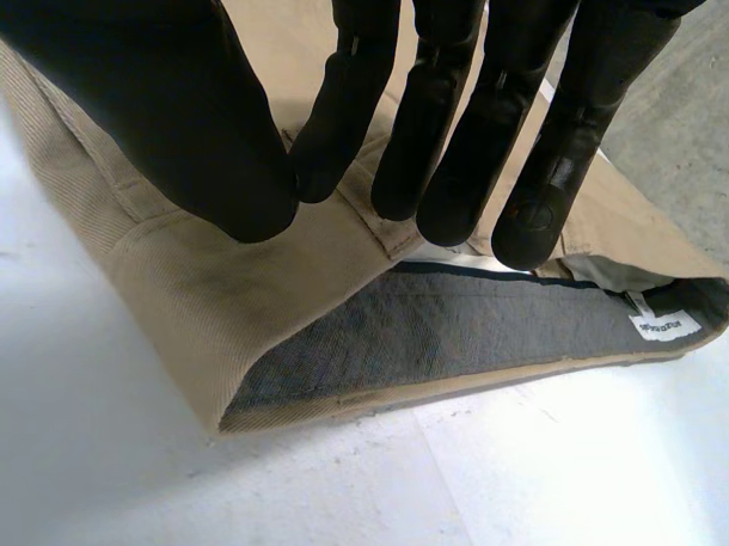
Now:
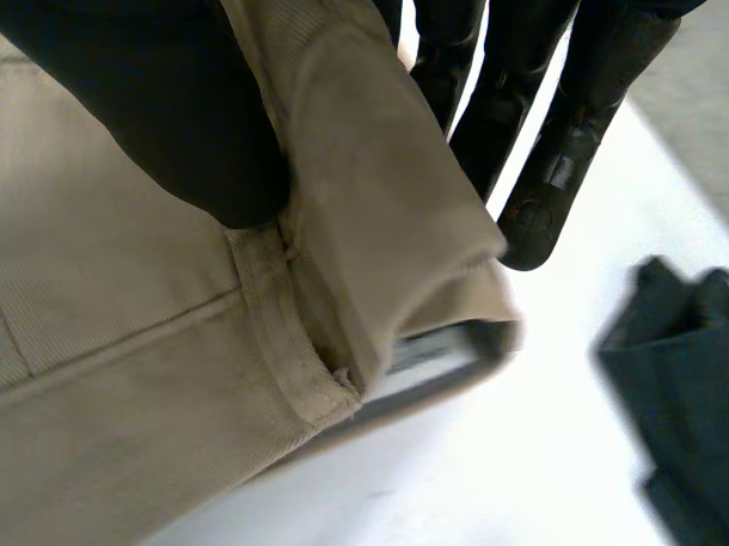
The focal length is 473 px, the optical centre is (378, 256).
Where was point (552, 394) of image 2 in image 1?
out of view
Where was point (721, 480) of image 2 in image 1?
out of view
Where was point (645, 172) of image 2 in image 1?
out of view
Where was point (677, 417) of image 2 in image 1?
out of view
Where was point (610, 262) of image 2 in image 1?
out of view
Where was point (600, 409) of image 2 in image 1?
out of view
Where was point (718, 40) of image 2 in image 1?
out of view
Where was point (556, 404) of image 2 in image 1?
out of view
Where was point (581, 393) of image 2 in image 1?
out of view
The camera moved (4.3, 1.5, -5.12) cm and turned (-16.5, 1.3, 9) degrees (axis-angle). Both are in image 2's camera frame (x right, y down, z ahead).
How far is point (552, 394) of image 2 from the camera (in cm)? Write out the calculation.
In image 1: out of view, so can't triangulate
Depth ≈ 23.6 cm
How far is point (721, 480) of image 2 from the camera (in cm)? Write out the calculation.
In image 1: out of view, so can't triangulate
Depth ≈ 22.2 cm
